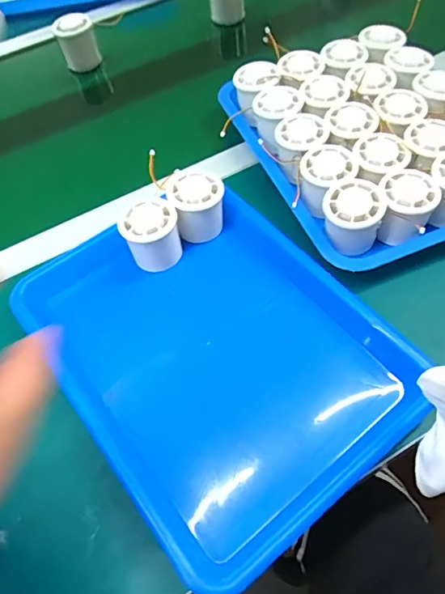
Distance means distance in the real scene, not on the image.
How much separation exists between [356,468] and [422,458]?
0.167 ft

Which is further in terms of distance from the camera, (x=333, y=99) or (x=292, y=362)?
(x=333, y=99)

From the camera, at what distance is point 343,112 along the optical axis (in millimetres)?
509

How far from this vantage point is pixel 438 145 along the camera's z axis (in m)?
0.48

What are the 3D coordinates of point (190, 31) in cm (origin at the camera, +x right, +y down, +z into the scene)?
(-5.2, -43.0, 74.7)

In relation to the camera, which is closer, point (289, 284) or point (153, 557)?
point (153, 557)

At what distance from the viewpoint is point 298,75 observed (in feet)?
1.81

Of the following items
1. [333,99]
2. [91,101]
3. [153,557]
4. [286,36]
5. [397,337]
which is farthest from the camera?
[286,36]

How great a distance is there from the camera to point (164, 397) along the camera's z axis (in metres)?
0.52

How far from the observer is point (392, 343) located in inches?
15.87

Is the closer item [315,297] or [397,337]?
[397,337]

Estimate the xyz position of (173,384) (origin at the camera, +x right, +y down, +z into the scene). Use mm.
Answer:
(-55, 99, 517)

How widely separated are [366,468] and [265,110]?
1.276 feet

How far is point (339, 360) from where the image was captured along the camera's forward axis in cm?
43.9

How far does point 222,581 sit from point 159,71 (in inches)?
29.39

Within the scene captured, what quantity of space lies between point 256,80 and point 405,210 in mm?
243

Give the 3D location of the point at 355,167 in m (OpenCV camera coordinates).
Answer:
(0.135, -0.132, 0.467)

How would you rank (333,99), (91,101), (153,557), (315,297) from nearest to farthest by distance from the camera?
1. (153,557)
2. (315,297)
3. (333,99)
4. (91,101)

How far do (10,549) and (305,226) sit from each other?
1.236ft

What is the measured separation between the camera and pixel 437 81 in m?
0.54

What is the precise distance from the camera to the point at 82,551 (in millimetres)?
357

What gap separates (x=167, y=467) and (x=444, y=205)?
39.4 centimetres

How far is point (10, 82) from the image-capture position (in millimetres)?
792
